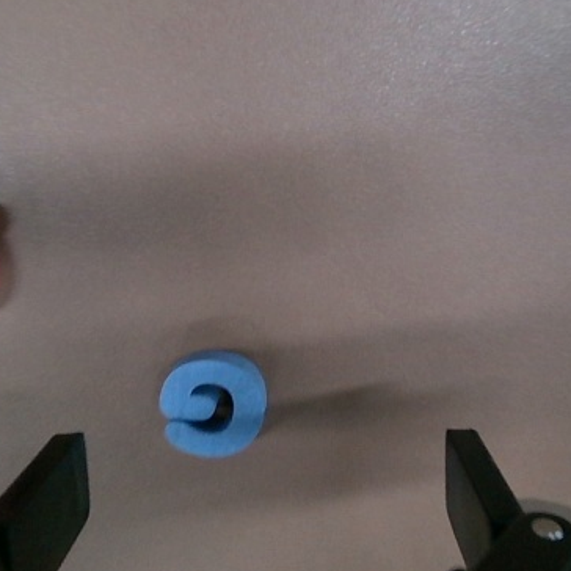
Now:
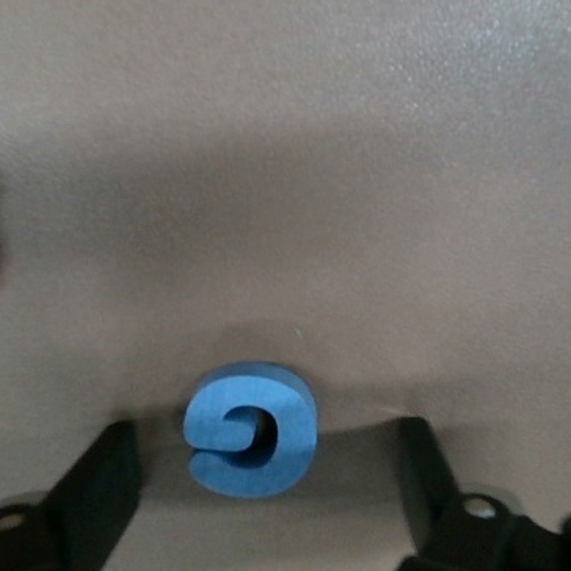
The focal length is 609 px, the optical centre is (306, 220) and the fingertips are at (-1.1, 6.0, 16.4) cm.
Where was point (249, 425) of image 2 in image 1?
[211, 398]
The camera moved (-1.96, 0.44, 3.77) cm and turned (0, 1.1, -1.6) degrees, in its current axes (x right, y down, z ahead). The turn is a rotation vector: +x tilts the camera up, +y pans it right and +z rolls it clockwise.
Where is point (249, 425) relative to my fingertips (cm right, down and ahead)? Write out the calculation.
In image 1: (211, 398)
Lens distortion: small
Without the rotation = (211, 398) rotated by (0, -1.1, 1.6) degrees = (194, 396)
Disparity in x = 194 - 249 = -55 px
Pixels from centre = 194 - 306 = -112 px
Depth = (focal length * move right - pixels from centre * move ahead) / disparity = (609 * (-1.96) - (-112) * 3.77) / (-55) = (-1193.64 - (-422.24)) / (-55) = -771.4 / (-55) = 14.0 cm
Right of the camera = (x - centre x) * depth / focal length = (249 - 306) * 14.0 / 609 = -1.3 cm
Down from the camera = (y - centre y) * depth / focal length = (425 - 220) * 14.0 / 609 = 4.7 cm
Offset = (right, down, depth) - fingertips = (-1.3, 4.7, 14.0) - (-1.1, 6.0, 16.4) = (-0.2, -1.3, -2.4) cm
Would the fingertips close on that exact spot? maybe
